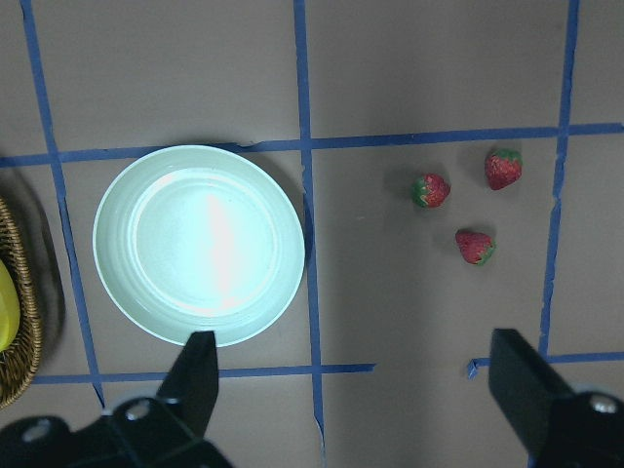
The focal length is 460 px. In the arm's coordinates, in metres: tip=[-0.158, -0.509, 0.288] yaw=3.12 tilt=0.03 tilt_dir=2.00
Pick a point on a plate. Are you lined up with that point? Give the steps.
Plate: pixel (198, 236)
Spot straight below the gripper: (334, 204)
Gap right in the image: about -0.131 m
Gap up in the image: about -0.028 m
Image right, in the arm's axes = (cos(yaw), sin(yaw)) = (cos(3.12), sin(3.12)) = (-1.000, 0.022)
Image up, in the arm's axes = (-sin(yaw), cos(yaw)) = (-0.022, -1.000)
Move = gap right * image right + gap up * image up = -0.131 * (-1.000, 0.022) + (-0.028) * (-0.022, -1.000) = (0.132, 0.025) m
New position = tip + move = (-0.158, -0.509) + (0.132, 0.025) = (-0.026, -0.484) m
Length of the move = sqrt(0.132^2 + 0.025^2) = 0.134 m
Lined up (within 0.02 m)? 0.134 >= 0.02, so no
